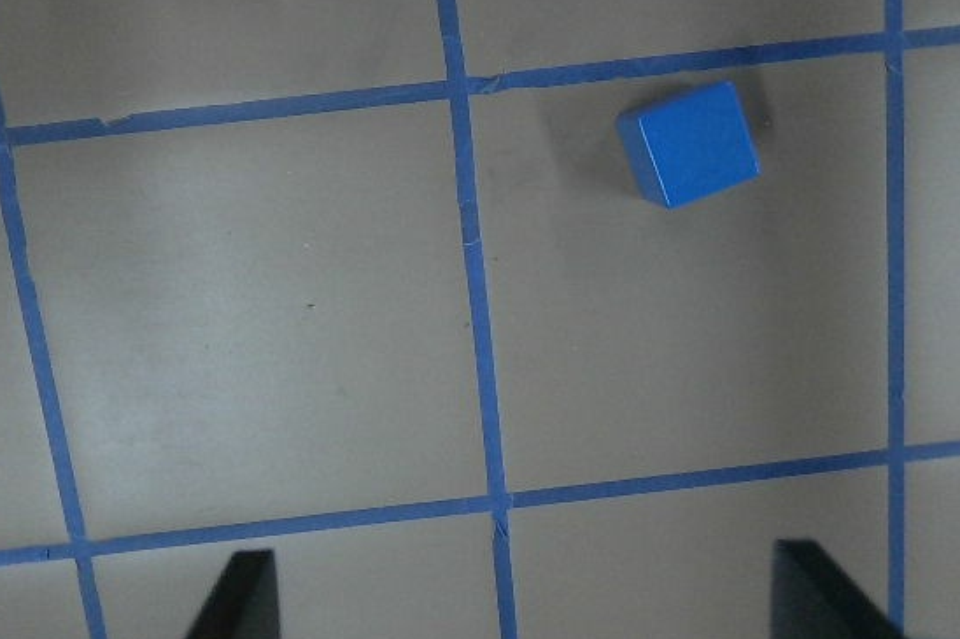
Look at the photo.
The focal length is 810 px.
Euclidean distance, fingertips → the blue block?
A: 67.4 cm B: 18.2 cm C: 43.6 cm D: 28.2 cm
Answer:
D
